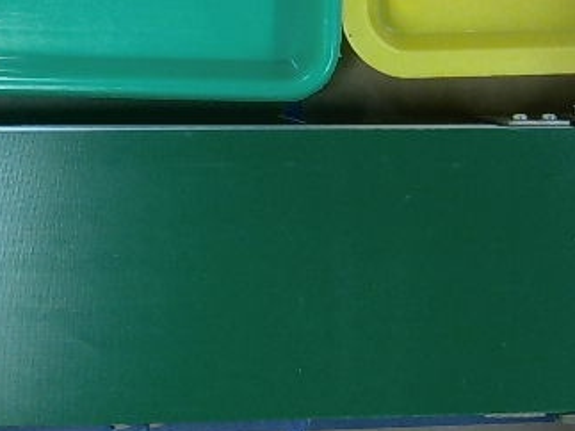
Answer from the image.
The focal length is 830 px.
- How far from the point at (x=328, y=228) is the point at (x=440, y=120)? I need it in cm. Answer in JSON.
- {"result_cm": 10.9}
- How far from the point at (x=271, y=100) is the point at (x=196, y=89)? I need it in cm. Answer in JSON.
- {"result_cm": 3.9}
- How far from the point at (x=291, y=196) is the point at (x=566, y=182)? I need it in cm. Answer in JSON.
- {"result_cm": 13.8}
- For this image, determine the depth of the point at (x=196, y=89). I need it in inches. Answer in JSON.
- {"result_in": 16.9}
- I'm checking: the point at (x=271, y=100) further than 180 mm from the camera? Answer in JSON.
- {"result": true}
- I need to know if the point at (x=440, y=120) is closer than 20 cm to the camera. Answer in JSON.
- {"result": false}
